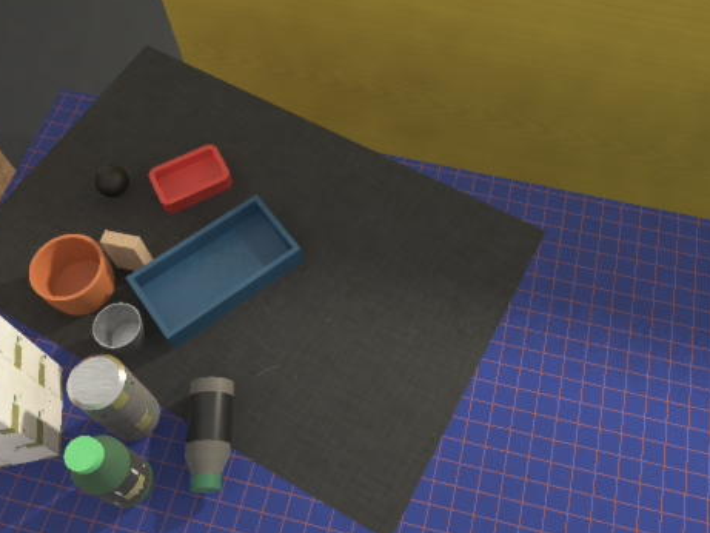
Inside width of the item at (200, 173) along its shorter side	45 millimeters
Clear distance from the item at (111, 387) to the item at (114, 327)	38 millimeters
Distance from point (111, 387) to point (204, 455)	123 millimeters
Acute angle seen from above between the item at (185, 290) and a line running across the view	37 degrees
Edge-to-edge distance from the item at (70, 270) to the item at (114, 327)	24 millimeters
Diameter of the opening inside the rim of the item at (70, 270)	72 millimeters
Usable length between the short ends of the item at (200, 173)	76 millimeters
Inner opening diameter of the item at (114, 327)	48 millimeters
